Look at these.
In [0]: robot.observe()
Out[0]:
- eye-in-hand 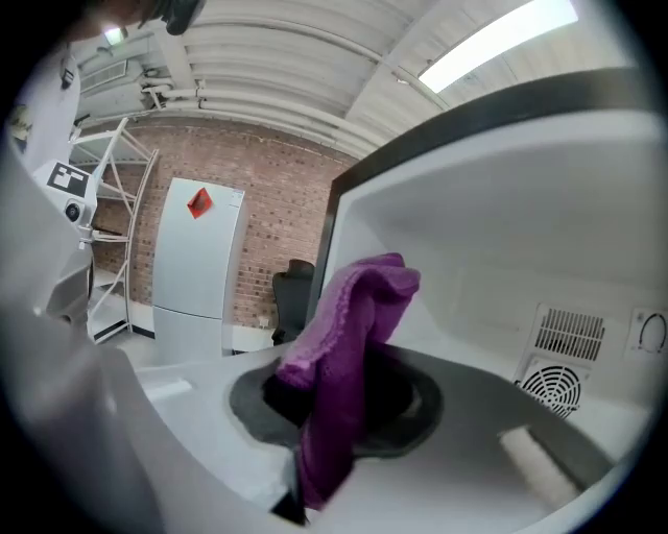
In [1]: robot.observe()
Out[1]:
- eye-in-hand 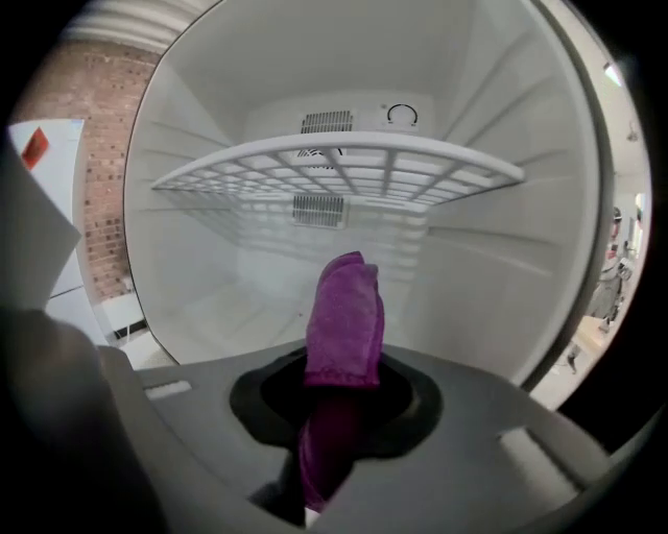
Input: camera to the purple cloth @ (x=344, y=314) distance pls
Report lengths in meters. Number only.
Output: 0.086
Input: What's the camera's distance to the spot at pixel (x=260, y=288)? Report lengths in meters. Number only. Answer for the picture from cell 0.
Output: 1.420
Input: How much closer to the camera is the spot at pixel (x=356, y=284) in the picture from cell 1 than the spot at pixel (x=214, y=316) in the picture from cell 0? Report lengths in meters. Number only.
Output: 0.710
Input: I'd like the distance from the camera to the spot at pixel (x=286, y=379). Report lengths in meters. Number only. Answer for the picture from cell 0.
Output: 0.063
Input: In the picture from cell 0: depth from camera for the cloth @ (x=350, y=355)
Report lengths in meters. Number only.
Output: 0.075
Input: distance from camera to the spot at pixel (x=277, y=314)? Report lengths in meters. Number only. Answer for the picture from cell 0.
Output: 1.491
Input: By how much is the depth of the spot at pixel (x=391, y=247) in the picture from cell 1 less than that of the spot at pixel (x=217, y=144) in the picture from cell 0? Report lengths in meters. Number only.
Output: 0.887
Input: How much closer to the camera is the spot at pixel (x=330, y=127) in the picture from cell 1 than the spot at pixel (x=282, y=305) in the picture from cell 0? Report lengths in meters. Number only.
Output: 0.997
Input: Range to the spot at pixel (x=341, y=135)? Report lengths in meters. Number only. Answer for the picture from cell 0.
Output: 1.311
